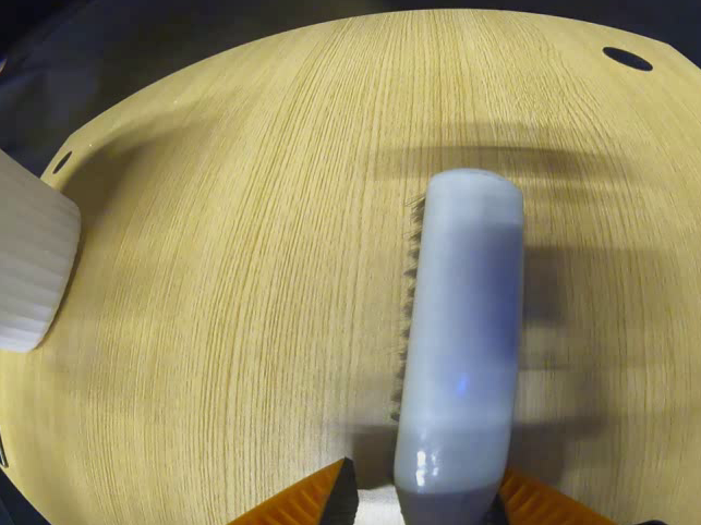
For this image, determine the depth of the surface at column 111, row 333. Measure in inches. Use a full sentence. From the viewpoint of this photo, the surface at column 111, row 333 is 8.2 in away.
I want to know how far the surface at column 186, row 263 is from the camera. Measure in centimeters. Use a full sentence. From the viewpoint of this photo, the surface at column 186, row 263 is 20.5 cm away.
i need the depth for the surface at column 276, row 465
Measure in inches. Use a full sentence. The surface at column 276, row 465 lies at roughly 5.5 in from the camera.
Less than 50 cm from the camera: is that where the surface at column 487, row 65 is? Yes.
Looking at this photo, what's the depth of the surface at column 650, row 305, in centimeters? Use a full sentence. The surface at column 650, row 305 sits 11.9 cm from the camera.
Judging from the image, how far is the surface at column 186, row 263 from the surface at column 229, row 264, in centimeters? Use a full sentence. The actual distance between the surface at column 186, row 263 and the surface at column 229, row 264 is close to 3.6 cm.
